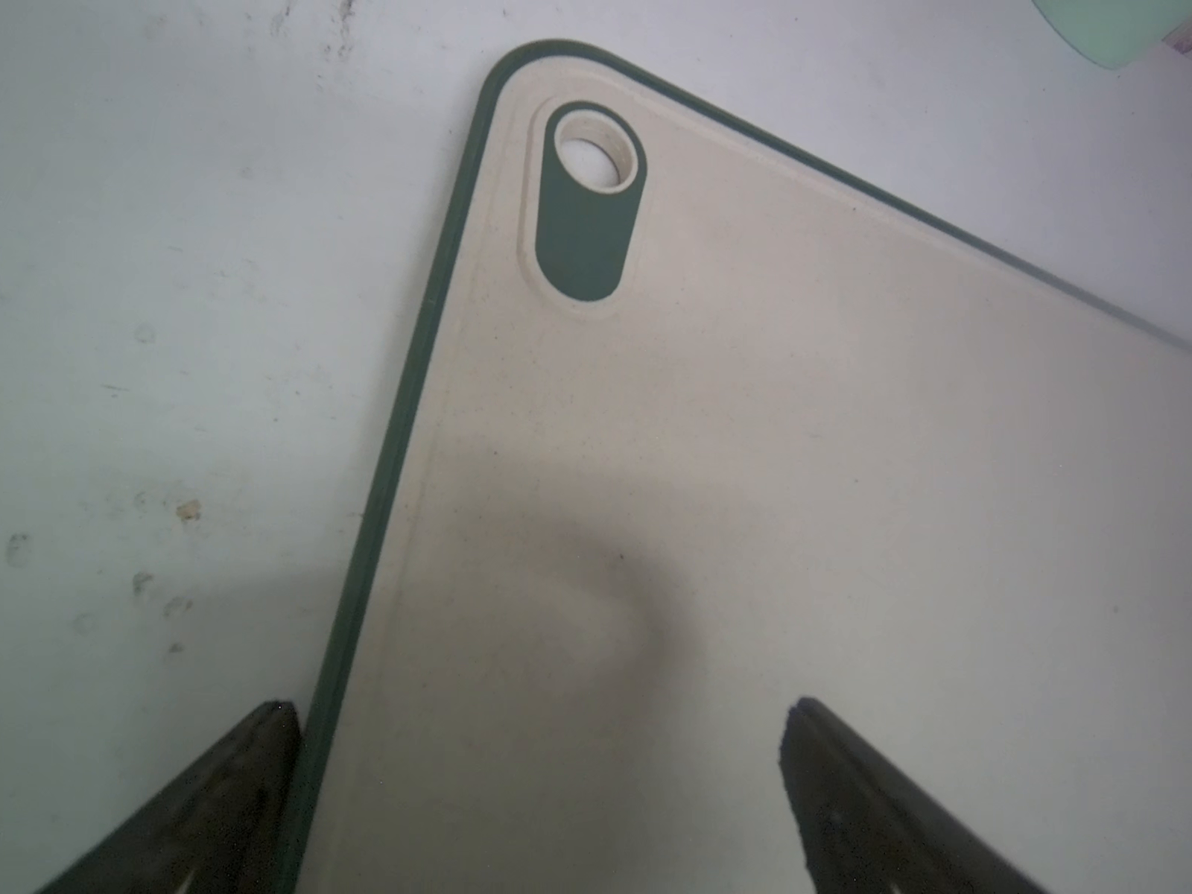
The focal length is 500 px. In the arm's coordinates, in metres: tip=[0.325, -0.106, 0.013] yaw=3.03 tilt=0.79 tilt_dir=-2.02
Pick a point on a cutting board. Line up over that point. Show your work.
Cutting board: at (778, 451)
Where the gripper would land: (541, 719)
Error right in the image: about 0.065 m
Error up in the image: about 0.056 m
Image right, in the arm's axes = (cos(yaw), sin(yaw)) = (cos(3.03), sin(3.03)) = (-0.994, 0.111)
Image up, in the arm's axes = (-sin(yaw), cos(yaw)) = (-0.111, -0.994)
Move = error right * image right + error up * image up = 0.065 * (-0.994, 0.111) + 0.056 * (-0.111, -0.994) = (-0.071, -0.048) m
New position = tip + move = (0.325, -0.106) + (-0.071, -0.048) = (0.254, -0.154) m
Distance to move = sqrt((-0.071)^2 + (-0.048)^2) = 0.086 m
Lined up before the move (within 0.02 m)? 0.086 >= 0.02, so no
